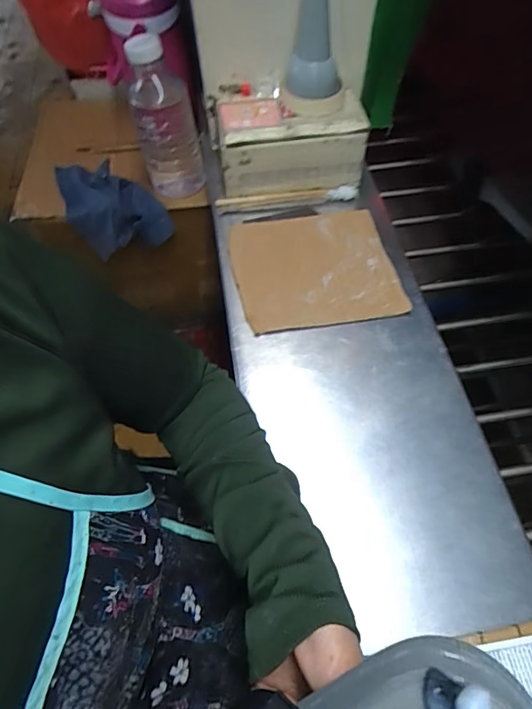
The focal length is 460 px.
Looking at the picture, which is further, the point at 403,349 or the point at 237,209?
the point at 237,209

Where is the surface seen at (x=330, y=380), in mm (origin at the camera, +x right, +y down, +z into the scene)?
(70, 28, 498)

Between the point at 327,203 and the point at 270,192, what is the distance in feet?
0.264

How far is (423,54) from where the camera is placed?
74.8cm

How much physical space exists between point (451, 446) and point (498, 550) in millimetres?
99

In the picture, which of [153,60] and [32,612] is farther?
[153,60]

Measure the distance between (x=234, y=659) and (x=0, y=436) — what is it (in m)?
0.305

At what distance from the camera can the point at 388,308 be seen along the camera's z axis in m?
0.539

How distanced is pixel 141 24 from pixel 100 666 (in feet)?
2.568

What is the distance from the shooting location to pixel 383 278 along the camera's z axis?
1.842 feet

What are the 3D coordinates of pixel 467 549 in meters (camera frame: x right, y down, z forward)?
(0.176, 0.171, 0.403)

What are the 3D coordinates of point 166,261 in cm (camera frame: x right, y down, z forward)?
(-20.0, -18.8, 93.9)

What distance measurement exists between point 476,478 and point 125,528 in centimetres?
33.2

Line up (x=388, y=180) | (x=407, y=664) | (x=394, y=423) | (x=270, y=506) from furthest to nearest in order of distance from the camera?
(x=388, y=180), (x=394, y=423), (x=270, y=506), (x=407, y=664)

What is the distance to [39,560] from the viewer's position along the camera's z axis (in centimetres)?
20.6

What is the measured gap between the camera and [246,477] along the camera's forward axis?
0.320m

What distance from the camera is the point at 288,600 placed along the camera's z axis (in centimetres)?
24.9

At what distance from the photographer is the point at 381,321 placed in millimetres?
539

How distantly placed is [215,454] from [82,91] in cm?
91.7

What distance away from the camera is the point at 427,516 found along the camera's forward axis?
0.419 meters

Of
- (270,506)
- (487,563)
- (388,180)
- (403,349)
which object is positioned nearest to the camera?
(270,506)

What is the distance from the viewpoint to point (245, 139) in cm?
57.9

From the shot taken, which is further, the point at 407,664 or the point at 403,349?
the point at 403,349
